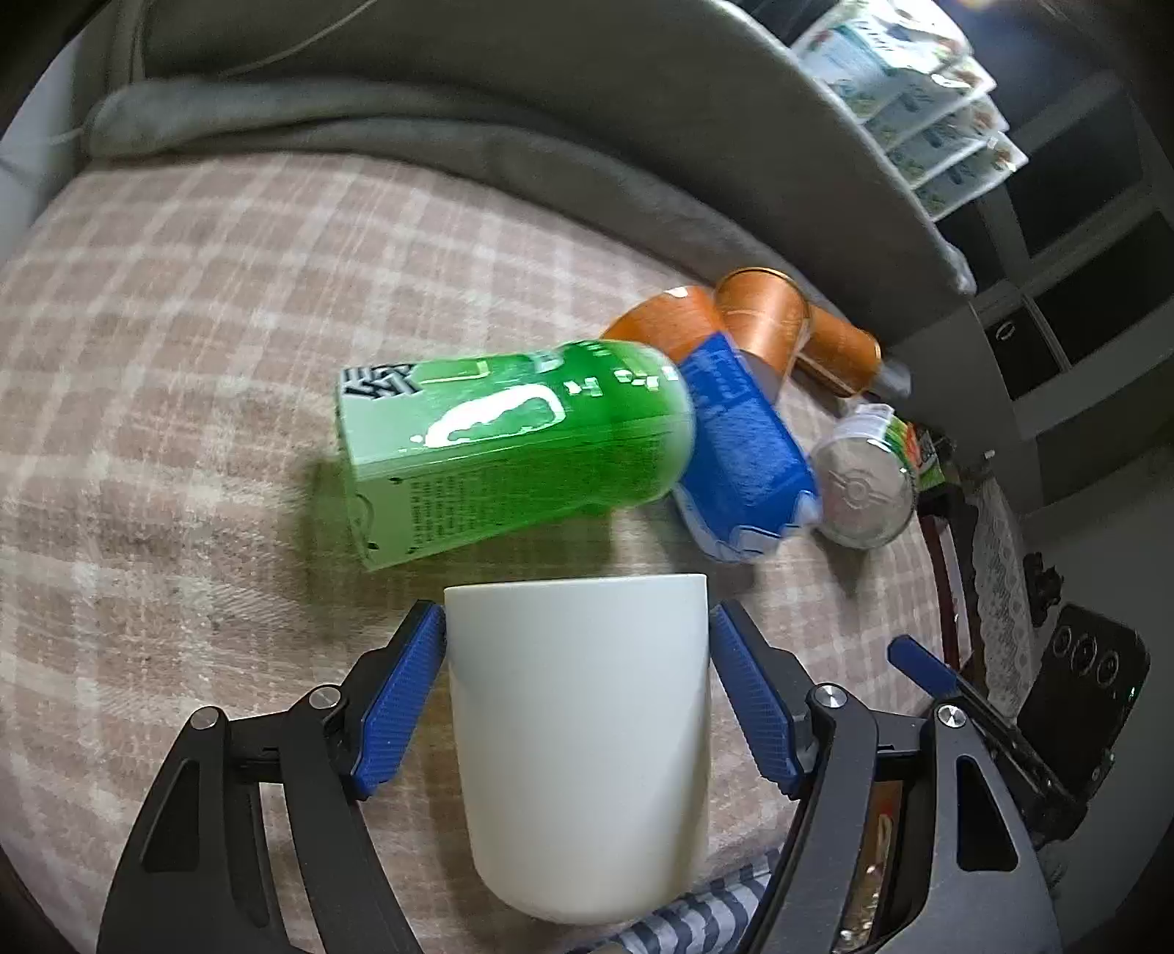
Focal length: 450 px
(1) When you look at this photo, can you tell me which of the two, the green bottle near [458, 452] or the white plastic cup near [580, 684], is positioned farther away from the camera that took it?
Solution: The green bottle
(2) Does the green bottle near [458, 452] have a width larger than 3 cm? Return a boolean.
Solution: True
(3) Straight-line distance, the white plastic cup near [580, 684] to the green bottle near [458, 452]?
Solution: ~6 cm
